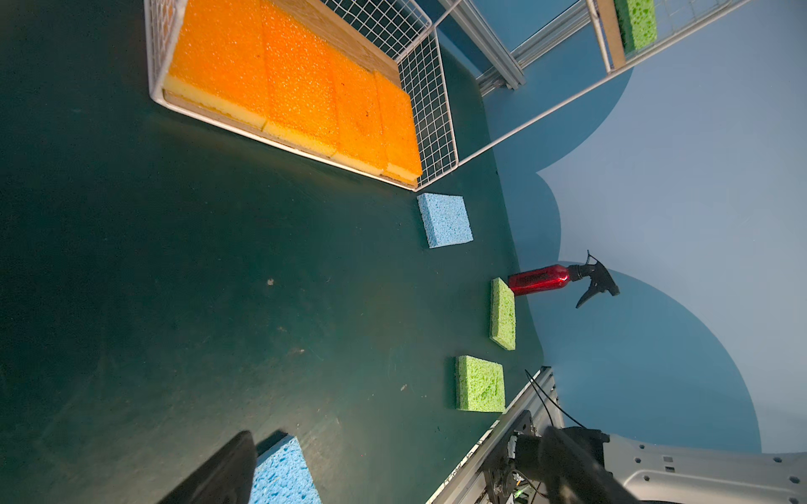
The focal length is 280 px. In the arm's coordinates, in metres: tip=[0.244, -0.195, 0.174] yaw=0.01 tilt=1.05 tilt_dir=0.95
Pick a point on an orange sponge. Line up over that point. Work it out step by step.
Orange sponge: pixel (217, 74)
Going straight down, the gripper lands at: (227, 411)
Gap right in the image ~ -0.054 m
Gap up in the image ~ 0.220 m
Image right, in the arm's axes = (cos(yaw), sin(yaw)) = (cos(0.01), sin(0.01)) = (1.000, 0.010)
Image up, in the arm's axes = (-sin(yaw), cos(yaw)) = (-0.010, 1.000)
Move = gap right * image right + gap up * image up = -0.054 * (1.000, 0.010) + 0.220 * (-0.010, 1.000) = (-0.056, 0.219) m
New position = tip + move = (0.244, -0.195) + (-0.056, 0.219) = (0.188, 0.024) m
Distance to move = sqrt((-0.056)**2 + 0.219**2) = 0.226 m
Lined up to begin with (within 0.02 m)? 0.226 >= 0.02, so no
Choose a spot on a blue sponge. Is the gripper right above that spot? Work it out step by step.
Blue sponge: pixel (444, 214)
Going straight down, the gripper lands at: (227, 411)
Gap right in the image ~ 0.264 m
Gap up in the image ~ 0.250 m
Image right, in the arm's axes = (cos(yaw), sin(yaw)) = (cos(0.01), sin(0.01)) = (1.000, 0.010)
Image up, in the arm's axes = (-sin(yaw), cos(yaw)) = (-0.010, 1.000)
Move = gap right * image right + gap up * image up = 0.264 * (1.000, 0.010) + 0.250 * (-0.010, 1.000) = (0.262, 0.253) m
New position = tip + move = (0.244, -0.195) + (0.262, 0.253) = (0.506, 0.058) m
Distance to move = sqrt(0.262**2 + 0.253**2) = 0.364 m
Lined up (within 0.02 m)? 0.364 >= 0.02, so no
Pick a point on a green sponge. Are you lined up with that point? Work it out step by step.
Green sponge: pixel (480, 375)
Going straight down, the gripper lands at: (227, 411)
Gap right in the image ~ 0.337 m
Gap up in the image ~ 0.025 m
Image right, in the arm's axes = (cos(yaw), sin(yaw)) = (cos(0.01), sin(0.01)) = (1.000, 0.010)
Image up, in the arm's axes = (-sin(yaw), cos(yaw)) = (-0.010, 1.000)
Move = gap right * image right + gap up * image up = 0.337 * (1.000, 0.010) + 0.025 * (-0.010, 1.000) = (0.337, 0.028) m
New position = tip + move = (0.244, -0.195) + (0.337, 0.028) = (0.581, -0.167) m
Distance to move = sqrt(0.337**2 + 0.028**2) = 0.338 m
Lined up (within 0.02 m)? 0.338 >= 0.02, so no
